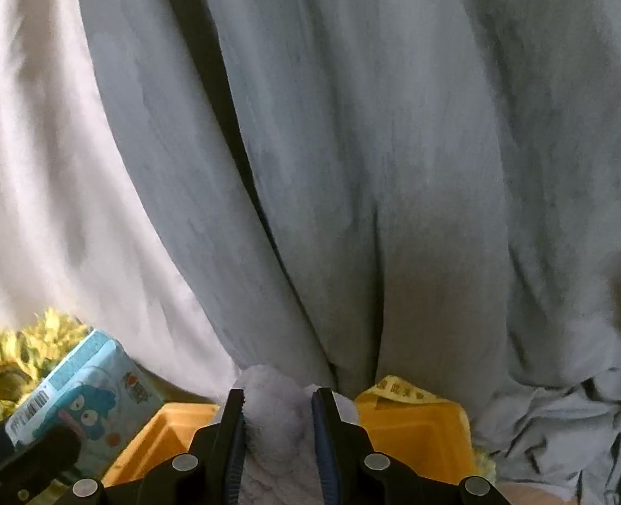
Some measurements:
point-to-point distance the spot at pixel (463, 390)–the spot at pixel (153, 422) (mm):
299
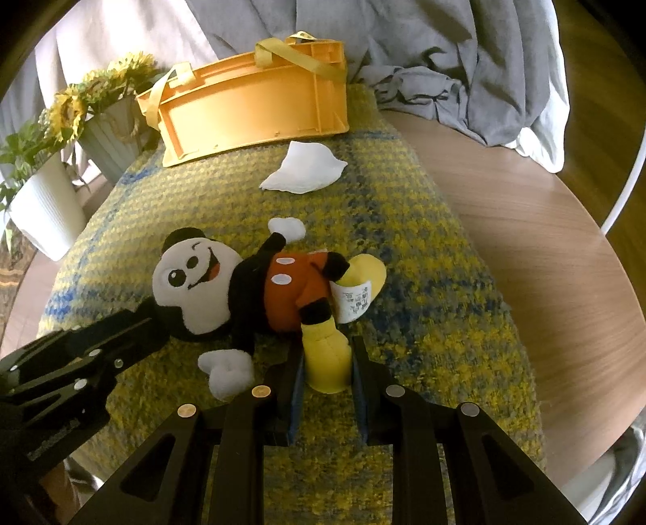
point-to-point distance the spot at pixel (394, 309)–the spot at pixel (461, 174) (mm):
213
